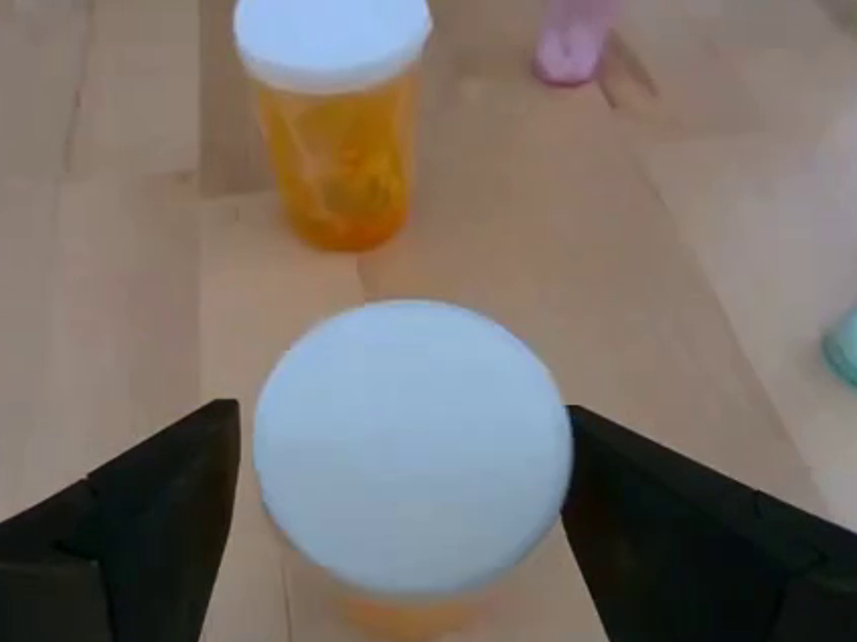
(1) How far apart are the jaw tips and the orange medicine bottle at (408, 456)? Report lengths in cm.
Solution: 2
